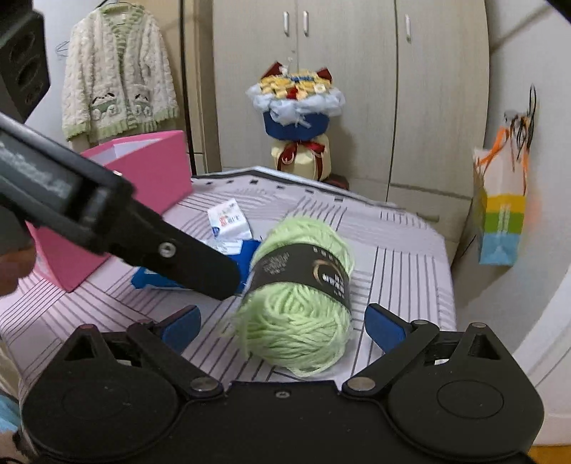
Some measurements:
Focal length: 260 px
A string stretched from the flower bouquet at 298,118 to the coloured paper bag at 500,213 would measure 0.559m.
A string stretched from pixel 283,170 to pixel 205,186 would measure 0.361m.
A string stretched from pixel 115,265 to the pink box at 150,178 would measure 0.136m.
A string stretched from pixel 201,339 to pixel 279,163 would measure 0.684m.
